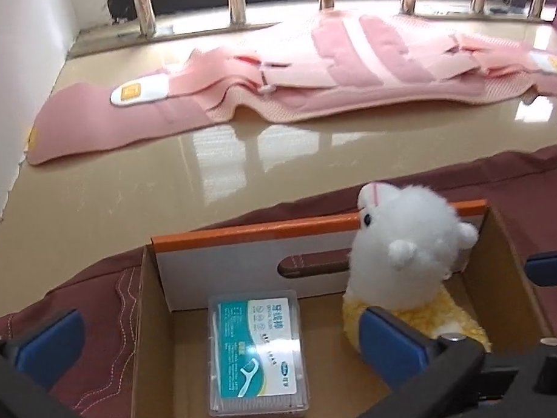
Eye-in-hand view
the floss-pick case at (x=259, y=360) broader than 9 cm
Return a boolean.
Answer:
false
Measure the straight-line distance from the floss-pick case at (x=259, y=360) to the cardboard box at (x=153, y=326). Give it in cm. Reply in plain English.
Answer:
I'd say 6.5 cm.
